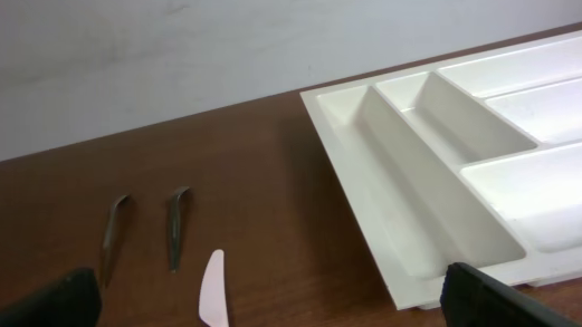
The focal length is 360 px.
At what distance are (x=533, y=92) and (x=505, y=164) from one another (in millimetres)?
146

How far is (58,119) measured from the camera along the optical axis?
21.97 inches

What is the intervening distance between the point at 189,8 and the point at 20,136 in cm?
34.3

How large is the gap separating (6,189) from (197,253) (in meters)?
0.37

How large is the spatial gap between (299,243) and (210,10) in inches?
14.89

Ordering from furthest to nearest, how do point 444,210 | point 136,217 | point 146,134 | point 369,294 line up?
point 146,134 → point 136,217 → point 444,210 → point 369,294

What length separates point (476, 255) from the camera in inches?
10.99

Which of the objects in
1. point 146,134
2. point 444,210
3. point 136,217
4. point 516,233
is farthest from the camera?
point 146,134

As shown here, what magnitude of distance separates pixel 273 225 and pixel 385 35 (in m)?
0.41

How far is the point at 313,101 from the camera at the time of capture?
458mm

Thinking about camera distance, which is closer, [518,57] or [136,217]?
[136,217]

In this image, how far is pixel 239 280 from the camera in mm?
308

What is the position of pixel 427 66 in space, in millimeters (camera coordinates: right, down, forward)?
(181, -130, 488)

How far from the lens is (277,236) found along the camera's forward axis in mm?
344

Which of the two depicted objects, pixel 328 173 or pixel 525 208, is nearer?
pixel 525 208

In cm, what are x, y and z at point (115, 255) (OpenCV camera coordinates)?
(-17.6, 9.2, 35.6)

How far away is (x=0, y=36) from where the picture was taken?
18.98 inches

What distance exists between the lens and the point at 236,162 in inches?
18.19

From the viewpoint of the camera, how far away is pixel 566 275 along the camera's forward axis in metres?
0.23

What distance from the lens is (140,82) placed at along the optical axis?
21.90 inches

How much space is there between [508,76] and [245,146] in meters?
0.37

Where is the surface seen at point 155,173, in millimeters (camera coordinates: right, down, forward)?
(-179, 13, 470)

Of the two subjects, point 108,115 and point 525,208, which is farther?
point 108,115
